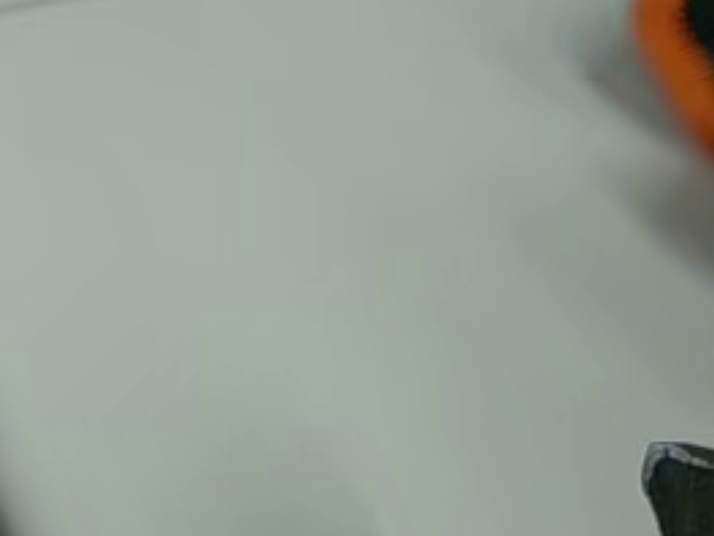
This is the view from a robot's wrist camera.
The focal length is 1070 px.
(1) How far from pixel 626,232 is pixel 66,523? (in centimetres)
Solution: Approximately 12.6 centimetres.
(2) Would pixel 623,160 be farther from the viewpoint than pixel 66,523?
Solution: Yep.
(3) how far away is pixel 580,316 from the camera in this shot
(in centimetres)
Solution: Approximately 20.6 centimetres.
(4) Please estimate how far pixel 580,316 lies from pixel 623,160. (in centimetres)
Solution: Approximately 4.8 centimetres.
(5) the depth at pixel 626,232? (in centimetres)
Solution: Approximately 22.3 centimetres.
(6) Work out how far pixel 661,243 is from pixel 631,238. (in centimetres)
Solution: Approximately 0.6 centimetres.
